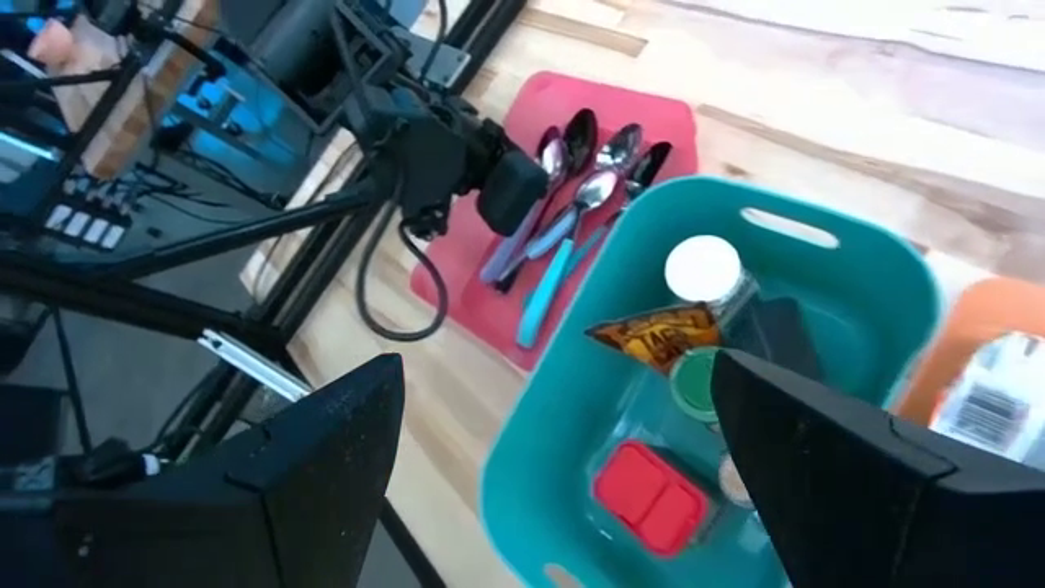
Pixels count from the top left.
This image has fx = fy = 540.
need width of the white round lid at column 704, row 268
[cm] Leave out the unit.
4.7
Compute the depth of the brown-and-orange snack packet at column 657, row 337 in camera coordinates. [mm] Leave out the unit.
364
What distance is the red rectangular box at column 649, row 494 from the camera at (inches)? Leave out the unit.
13.1
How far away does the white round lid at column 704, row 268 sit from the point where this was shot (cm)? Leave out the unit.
33.5
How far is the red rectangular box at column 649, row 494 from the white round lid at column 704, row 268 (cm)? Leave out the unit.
14.6
